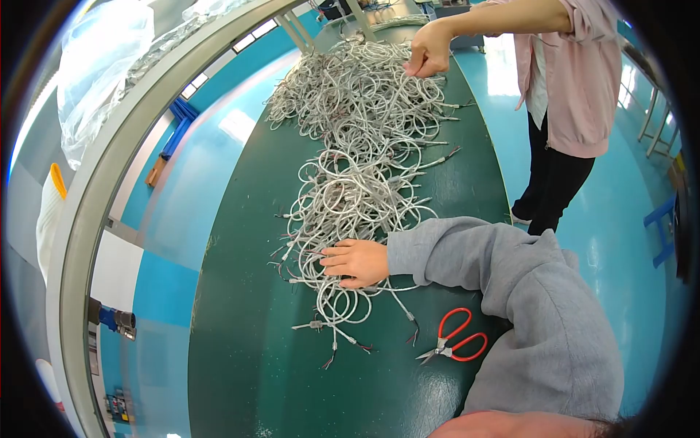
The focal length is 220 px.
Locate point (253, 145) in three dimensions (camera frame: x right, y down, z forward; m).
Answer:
(-0.451, -0.383, 0.924)

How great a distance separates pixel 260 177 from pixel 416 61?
26.74 inches

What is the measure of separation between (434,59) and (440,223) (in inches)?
10.23

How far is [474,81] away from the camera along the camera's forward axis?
129.9cm

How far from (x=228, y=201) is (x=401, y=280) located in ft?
2.451

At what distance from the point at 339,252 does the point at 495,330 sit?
327 mm

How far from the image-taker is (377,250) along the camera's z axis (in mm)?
390

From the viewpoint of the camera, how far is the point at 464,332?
0.319 metres

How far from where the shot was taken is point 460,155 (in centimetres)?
45.7

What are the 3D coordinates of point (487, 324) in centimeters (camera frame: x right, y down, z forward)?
(23.5, 16.7, 30.6)

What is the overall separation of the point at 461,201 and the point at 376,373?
378 mm

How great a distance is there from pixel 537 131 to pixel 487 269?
572mm

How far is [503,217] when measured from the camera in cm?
36.8

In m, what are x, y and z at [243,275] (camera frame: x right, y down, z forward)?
(-0.322, 0.145, 0.607)

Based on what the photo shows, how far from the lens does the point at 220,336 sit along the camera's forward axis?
0.554 meters

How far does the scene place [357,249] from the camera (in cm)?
39.7

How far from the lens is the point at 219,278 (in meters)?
0.659

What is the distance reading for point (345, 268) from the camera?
15.94 inches
